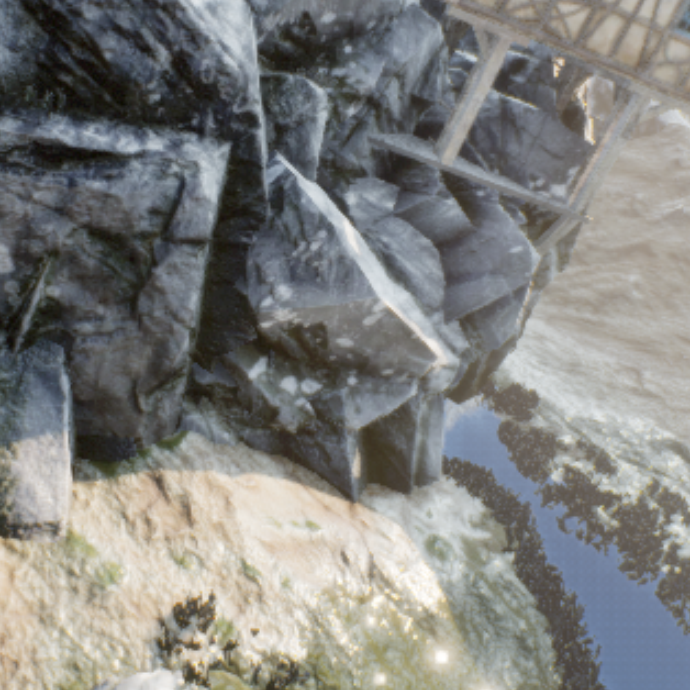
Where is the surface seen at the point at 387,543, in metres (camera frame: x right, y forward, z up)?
(0.67, 13.28, -3.29)

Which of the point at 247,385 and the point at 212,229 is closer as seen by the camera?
the point at 212,229

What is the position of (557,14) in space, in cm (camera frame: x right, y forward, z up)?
(415, 1313, 649)

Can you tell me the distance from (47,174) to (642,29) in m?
11.7

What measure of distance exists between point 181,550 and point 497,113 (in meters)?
11.8

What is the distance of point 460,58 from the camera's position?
1848 centimetres

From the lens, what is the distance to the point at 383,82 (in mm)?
13703

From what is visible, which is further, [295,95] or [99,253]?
[295,95]

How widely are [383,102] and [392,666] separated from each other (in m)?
9.77

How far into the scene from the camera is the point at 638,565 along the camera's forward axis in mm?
17791

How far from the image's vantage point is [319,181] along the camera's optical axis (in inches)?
554

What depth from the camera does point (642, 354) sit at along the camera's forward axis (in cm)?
2735

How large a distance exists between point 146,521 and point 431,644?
16.6 ft

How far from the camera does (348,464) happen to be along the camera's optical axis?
13.7 m

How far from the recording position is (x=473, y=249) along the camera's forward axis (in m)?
15.5

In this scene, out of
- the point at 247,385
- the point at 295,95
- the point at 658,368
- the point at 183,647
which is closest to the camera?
the point at 183,647

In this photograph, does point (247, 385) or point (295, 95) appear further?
point (247, 385)

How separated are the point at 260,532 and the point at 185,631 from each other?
226 centimetres

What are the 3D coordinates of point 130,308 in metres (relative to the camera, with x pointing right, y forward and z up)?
(-2.96, 9.54, 0.54)

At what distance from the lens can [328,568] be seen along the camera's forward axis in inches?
466

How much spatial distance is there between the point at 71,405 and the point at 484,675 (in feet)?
25.6

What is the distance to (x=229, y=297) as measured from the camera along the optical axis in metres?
11.5

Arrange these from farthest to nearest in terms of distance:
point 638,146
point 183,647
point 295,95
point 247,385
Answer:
point 638,146 > point 247,385 > point 295,95 > point 183,647
